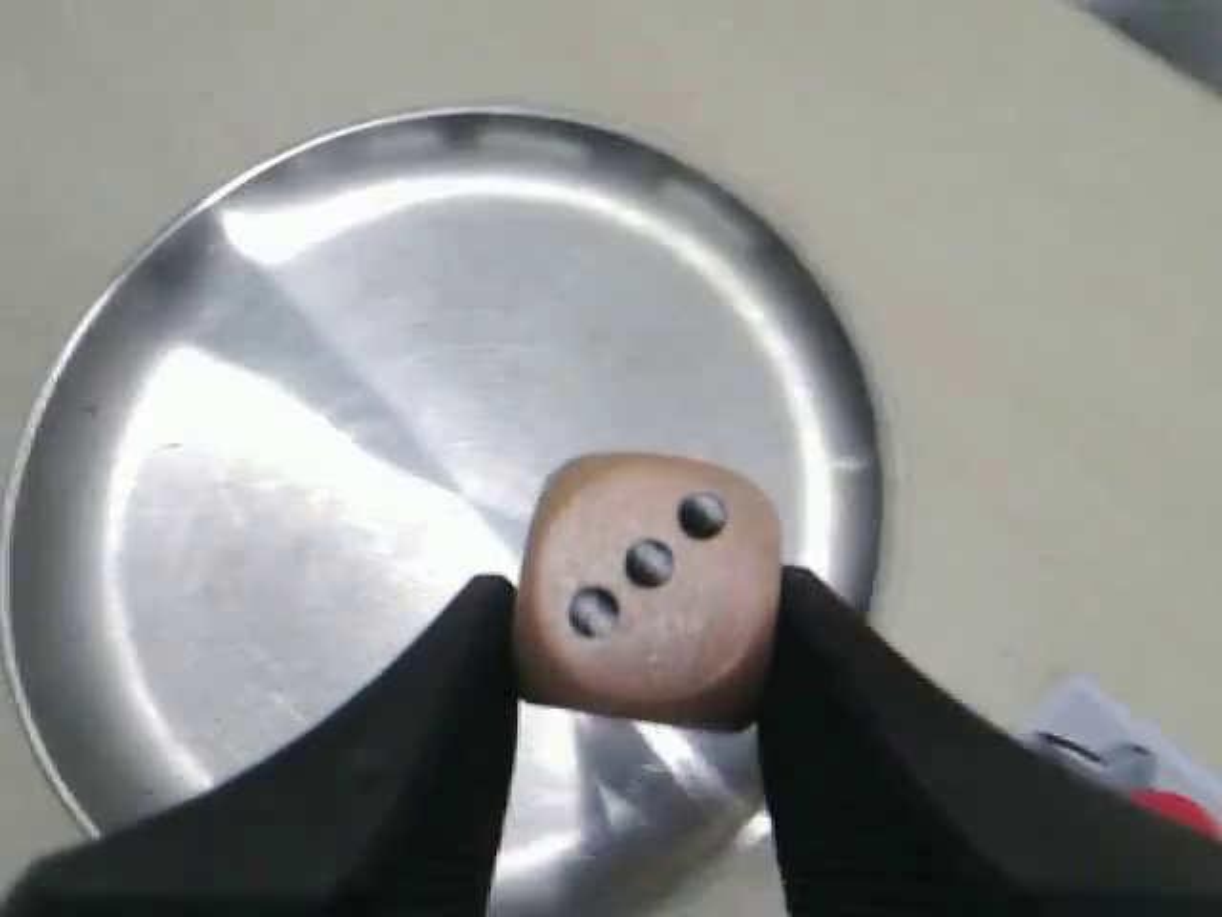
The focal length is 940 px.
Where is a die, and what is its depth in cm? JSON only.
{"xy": [650, 595], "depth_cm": 10.4}
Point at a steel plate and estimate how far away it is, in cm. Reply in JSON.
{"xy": [289, 480], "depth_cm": 28.7}
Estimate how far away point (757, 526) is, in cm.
10.7
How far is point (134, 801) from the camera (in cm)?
25.4
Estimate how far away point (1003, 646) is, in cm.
28.5
